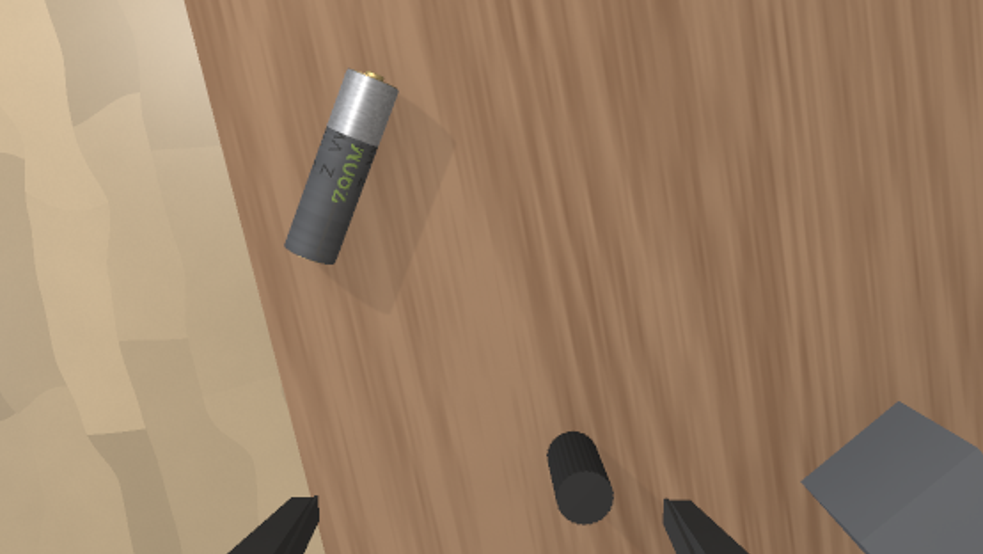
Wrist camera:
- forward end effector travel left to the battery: 5.9 cm.
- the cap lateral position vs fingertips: Right: 2.3 cm.
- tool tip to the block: 12.0 cm.
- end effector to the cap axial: 4.4 cm.
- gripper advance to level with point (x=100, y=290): 7.2 cm.
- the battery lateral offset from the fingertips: Left: 3.9 cm.
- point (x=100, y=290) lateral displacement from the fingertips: Left: 11.1 cm.
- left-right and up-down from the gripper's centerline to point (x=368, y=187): Left: 3.4 cm, then up: 6.0 cm.
